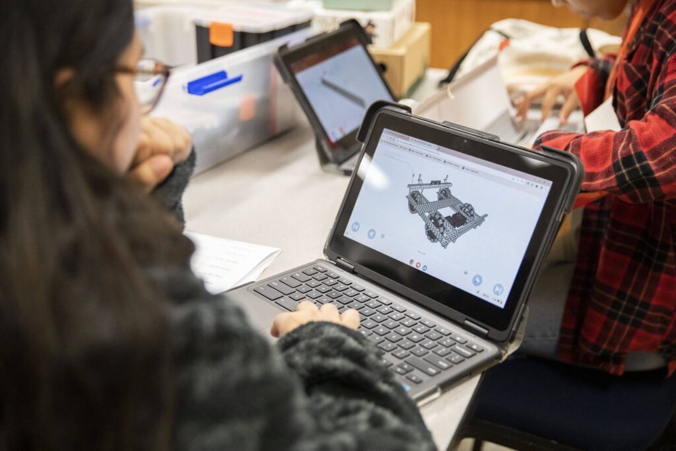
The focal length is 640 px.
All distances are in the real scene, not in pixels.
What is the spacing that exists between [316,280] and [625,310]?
0.52 metres

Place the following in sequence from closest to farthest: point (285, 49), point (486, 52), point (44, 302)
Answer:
point (44, 302), point (285, 49), point (486, 52)

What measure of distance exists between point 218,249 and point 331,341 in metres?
0.43

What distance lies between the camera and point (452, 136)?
0.79 m

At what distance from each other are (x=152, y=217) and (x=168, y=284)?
4 cm

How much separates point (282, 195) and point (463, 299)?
525mm

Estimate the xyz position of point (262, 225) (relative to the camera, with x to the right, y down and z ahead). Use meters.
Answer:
(-0.13, 0.00, 1.07)

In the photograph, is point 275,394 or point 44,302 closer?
point 44,302

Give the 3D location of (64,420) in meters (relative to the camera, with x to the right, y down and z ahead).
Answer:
(-0.16, 0.11, 0.37)

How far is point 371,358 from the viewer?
0.56m

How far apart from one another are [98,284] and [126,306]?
20mm

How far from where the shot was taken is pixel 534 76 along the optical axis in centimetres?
165

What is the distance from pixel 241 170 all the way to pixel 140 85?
632 mm

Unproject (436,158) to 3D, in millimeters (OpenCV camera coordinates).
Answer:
(123, -83, 801)

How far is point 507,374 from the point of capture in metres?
1.05

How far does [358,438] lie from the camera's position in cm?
49

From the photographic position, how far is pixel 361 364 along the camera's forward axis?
56 cm

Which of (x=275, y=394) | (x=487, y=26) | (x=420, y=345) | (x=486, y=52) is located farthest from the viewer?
(x=487, y=26)

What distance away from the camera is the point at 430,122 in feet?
2.67

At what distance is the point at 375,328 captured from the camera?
2.36 ft

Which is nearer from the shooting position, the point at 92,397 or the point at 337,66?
the point at 92,397

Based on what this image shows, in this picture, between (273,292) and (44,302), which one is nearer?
(44,302)

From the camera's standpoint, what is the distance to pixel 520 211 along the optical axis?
0.72m
